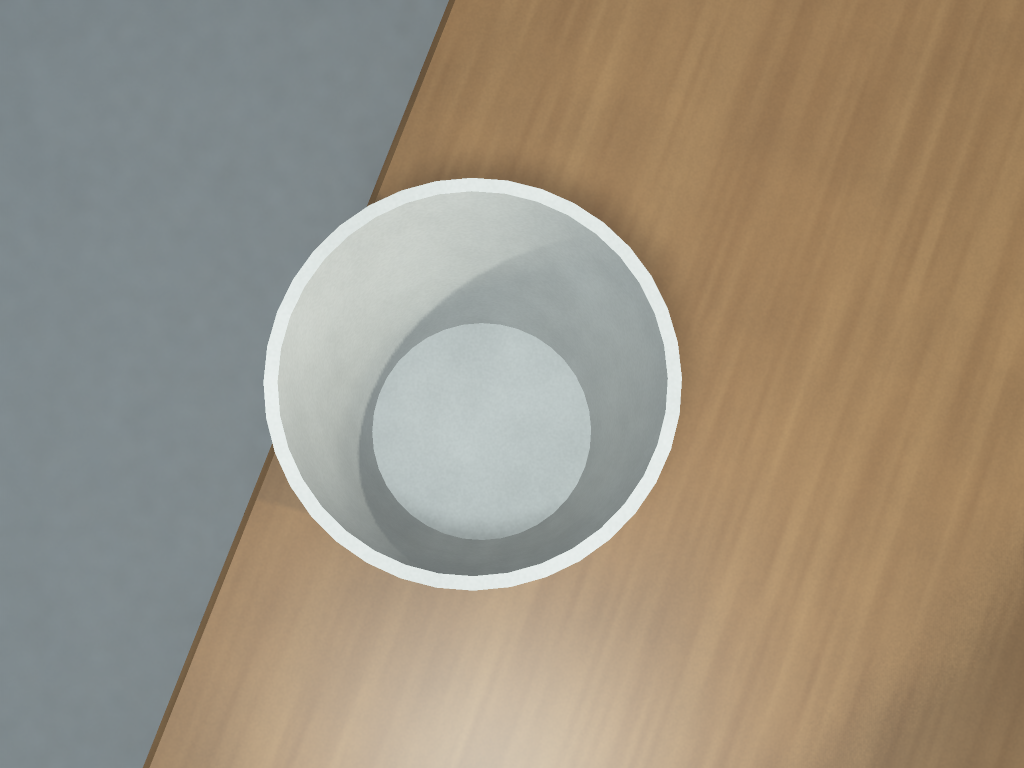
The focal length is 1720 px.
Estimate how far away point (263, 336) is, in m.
1.311
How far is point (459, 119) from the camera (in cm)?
46.1
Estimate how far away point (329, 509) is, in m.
0.366
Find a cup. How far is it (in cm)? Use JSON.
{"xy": [472, 384], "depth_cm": 44.5}
